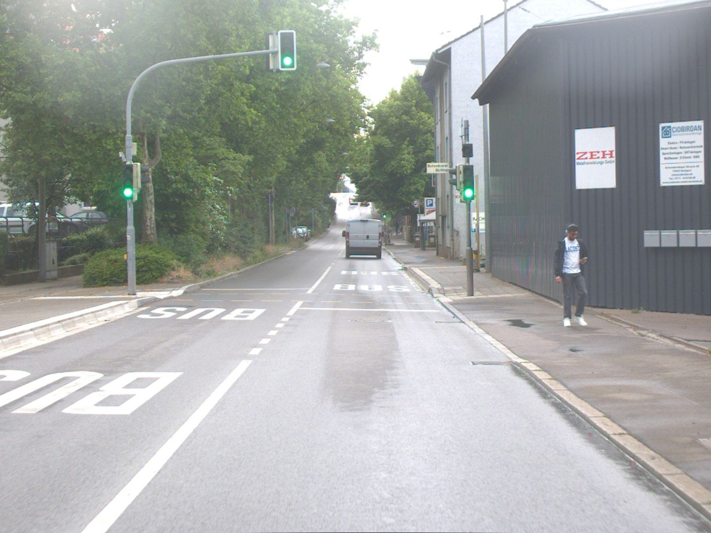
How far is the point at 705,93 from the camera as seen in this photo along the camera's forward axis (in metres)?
28.9

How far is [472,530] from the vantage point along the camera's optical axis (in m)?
8.02

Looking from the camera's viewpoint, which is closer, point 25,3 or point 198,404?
point 198,404

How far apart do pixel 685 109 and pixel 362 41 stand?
4239cm

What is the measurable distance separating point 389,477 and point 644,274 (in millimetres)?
21036

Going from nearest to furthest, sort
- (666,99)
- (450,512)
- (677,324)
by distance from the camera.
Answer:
(450,512), (677,324), (666,99)

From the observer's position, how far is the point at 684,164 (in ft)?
96.0

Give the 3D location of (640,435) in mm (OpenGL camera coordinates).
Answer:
(2168, -1279, -11585)

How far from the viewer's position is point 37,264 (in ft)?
191

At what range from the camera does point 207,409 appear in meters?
13.6

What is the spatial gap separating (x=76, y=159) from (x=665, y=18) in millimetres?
23568

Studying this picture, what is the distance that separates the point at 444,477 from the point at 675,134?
2064 cm

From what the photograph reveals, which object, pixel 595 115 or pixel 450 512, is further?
pixel 595 115

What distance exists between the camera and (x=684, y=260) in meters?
29.4

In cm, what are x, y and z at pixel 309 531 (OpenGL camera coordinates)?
(-24, -138, -799)

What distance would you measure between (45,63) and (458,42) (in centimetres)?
3330

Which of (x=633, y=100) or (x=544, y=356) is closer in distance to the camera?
(x=544, y=356)

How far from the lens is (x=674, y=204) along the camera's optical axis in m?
29.5

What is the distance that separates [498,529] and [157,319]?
1944 centimetres

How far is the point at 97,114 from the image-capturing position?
143ft

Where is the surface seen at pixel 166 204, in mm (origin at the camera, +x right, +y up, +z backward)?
(-5827, 1895, -46971)

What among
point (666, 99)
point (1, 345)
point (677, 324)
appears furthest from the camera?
point (666, 99)

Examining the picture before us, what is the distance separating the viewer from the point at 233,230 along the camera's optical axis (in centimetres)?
5518
